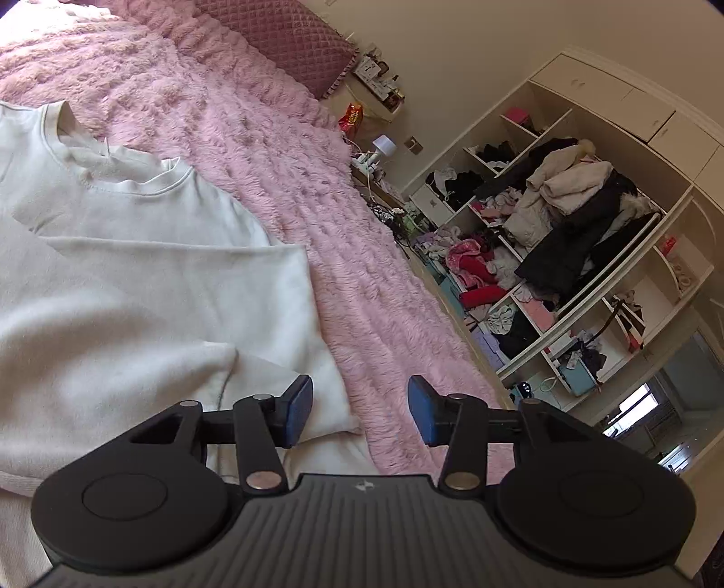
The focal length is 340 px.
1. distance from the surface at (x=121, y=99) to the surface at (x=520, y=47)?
3.01 metres.
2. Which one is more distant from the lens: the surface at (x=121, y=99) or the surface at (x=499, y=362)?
The surface at (x=499, y=362).
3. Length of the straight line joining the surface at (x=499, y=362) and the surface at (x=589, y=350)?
0.63 metres.
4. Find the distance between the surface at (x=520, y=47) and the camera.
2.01 metres.
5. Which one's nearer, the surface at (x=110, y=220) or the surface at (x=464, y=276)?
The surface at (x=110, y=220).
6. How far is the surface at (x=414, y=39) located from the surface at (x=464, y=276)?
1.76 metres.
